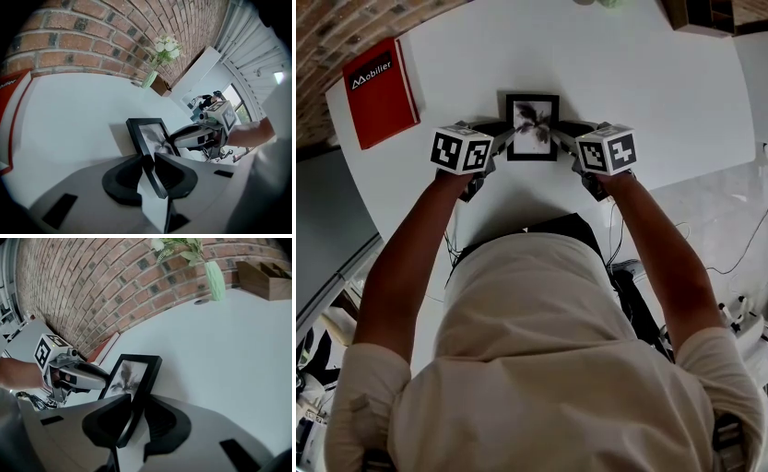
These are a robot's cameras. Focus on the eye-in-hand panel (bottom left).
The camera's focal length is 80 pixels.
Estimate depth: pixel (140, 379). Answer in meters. 0.128 m
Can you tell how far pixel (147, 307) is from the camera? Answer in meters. 0.362 m
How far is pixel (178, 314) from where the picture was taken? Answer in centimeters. 26.5 cm
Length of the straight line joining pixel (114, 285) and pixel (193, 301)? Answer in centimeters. 36.3 cm
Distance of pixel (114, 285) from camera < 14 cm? No
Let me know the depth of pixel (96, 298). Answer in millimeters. 340 mm
